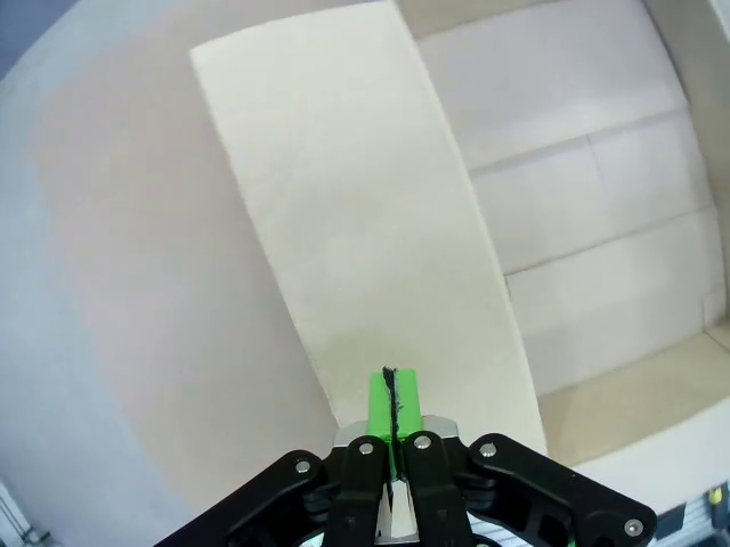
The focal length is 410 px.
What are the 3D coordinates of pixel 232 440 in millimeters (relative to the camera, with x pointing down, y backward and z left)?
(159, -382, 124)

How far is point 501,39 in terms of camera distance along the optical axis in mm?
318

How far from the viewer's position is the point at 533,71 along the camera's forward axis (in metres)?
0.322

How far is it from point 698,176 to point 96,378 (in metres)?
0.696

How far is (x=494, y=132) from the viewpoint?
33.0cm

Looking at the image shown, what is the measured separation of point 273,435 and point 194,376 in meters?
0.096

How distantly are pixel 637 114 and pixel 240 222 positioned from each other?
1.322 feet

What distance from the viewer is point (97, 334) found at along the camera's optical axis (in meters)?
0.371

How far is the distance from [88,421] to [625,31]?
737 mm

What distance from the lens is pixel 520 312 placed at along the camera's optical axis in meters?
0.352

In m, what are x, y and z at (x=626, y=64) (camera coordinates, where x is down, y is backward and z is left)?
(-0.224, -0.318, -0.278)

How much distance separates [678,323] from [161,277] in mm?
534

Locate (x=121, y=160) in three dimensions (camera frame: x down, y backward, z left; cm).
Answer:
(-11.9, -34.6, 22.8)

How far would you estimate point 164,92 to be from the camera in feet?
1.102

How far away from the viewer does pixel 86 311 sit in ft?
1.208

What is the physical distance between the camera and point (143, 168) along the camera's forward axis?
347mm

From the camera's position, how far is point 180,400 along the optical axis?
378 mm

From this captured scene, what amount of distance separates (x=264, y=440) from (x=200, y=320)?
0.133 meters
